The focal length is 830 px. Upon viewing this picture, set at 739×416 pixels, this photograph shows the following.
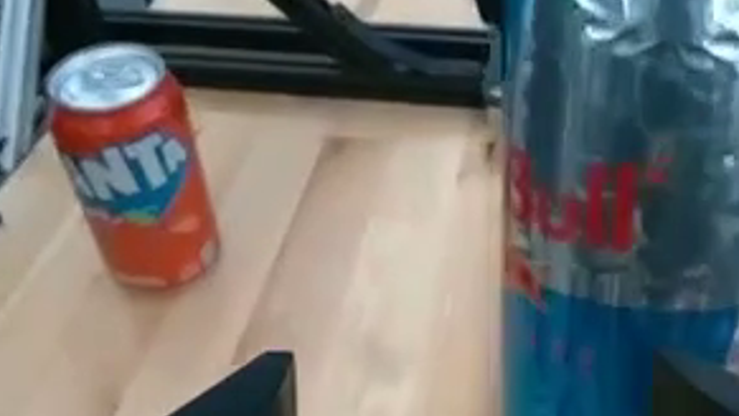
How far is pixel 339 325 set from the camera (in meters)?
0.433

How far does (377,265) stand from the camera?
46.4 cm

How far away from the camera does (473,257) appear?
1.522 feet

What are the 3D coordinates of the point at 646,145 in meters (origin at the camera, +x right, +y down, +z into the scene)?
(0.041, -0.009, 0.120)

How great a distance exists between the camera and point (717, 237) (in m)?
0.122

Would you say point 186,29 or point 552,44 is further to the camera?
point 186,29

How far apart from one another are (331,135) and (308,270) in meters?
0.125

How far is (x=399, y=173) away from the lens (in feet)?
1.717

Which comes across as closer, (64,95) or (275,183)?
(64,95)

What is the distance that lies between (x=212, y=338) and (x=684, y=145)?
0.347 m

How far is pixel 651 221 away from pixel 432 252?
34.8 cm

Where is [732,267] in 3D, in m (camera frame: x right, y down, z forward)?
(0.056, 0.009, 0.123)

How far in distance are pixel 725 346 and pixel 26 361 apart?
386 mm

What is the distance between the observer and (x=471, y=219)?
0.488m

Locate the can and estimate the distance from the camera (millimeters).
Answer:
[664,211], 122 millimeters

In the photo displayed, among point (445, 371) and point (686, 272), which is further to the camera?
point (445, 371)

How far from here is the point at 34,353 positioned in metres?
0.433

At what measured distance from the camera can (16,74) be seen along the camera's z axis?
56.1 cm
